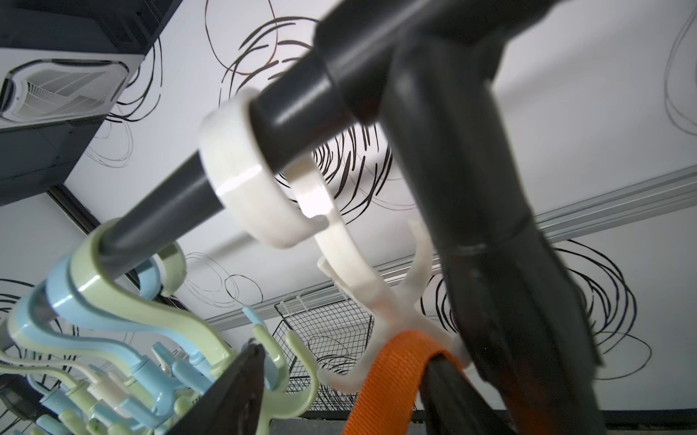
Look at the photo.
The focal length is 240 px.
Prompt: Is pixel (629, 414) more than 20 cm from where the picture was taken? (yes/no)
Response: yes

Prompt: How far into the scene is pixel (259, 75), counting from the camera? Roughly is fine. Reply in plain English.
Response: Seen from the camera, pixel (259, 75) lies at a depth of 38 cm.

Prompt: How far is pixel (157, 146) located from pixel (95, 324)? Roughly is fine. Reply in plain English.
Response: From pixel (157, 146) to pixel (95, 324) it is 50 cm.

Prompt: Check whether the distance from the camera to pixel (157, 146) exceeds 65 cm. (yes/no)
Response: no

Prompt: Who is nearer to the camera, pixel (455, 132) or pixel (95, 324)? Reply in plain English.
Response: Of pixel (455, 132) and pixel (95, 324), the lower depth value goes to pixel (455, 132).

Prompt: I'm wondering how far pixel (259, 75) is from pixel (347, 153). Roughly is fine. Reply in plain English.
Response: Pixel (347, 153) and pixel (259, 75) are 18 cm apart.

Prompt: Depth ordering question: pixel (384, 286) in front of pixel (347, 153) relative to the camera? (yes/no)
Response: yes

